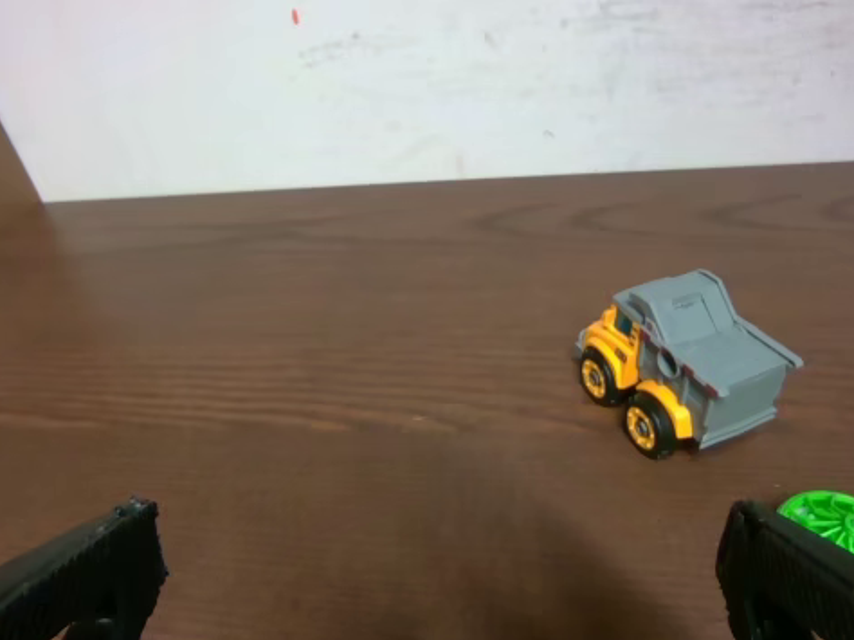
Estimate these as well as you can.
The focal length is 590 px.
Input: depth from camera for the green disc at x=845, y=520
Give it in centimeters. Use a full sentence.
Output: The green disc at x=845, y=520 lies at roughly 23.2 centimeters from the camera.
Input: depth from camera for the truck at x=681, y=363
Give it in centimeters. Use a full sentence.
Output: The truck at x=681, y=363 lies at roughly 26.6 centimeters from the camera.
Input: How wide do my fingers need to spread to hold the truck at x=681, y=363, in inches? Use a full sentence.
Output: The breadth of the truck at x=681, y=363 is about 3.5 inches.
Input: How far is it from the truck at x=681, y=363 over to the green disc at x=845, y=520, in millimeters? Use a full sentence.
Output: The vector from the truck at x=681, y=363 to the green disc at x=845, y=520 has a length of 87 millimeters.
